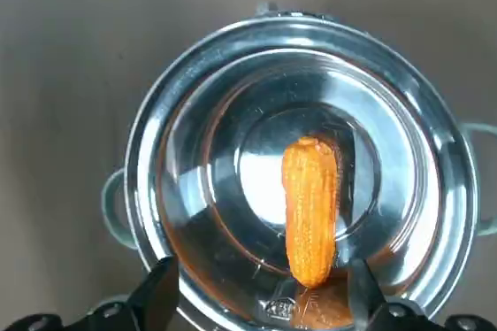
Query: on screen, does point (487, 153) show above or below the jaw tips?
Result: In the picture, point (487, 153) is above the jaw tips.
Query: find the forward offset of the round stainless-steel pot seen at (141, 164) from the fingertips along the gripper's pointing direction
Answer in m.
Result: 0.102 m ahead.
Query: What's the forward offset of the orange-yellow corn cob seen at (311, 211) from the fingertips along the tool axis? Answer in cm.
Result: 11.8 cm from the fingertips.
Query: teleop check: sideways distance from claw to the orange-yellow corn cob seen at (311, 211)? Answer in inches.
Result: Something like 1.2 in right.
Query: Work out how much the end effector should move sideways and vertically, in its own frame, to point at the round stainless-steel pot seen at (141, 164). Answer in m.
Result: Go 0.098 m left and 0.029 m up.
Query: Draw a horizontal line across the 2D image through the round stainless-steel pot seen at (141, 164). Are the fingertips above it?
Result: No.
